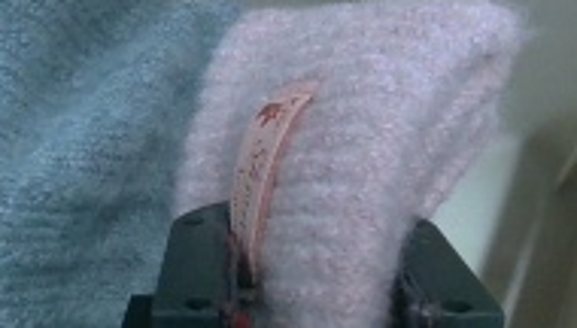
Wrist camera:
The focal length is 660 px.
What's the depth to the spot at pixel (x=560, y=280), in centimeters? The depth is 19.4 cm.
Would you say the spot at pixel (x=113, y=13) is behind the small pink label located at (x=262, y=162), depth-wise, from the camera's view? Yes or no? yes
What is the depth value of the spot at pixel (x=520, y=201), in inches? Looks like 8.1 in.
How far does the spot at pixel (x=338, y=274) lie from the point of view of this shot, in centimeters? The camera is 8.7 cm from the spot at pixel (x=338, y=274).
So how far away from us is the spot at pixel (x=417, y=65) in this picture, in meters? Estimated at 0.100 m.
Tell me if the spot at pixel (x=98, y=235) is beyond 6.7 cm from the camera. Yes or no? yes
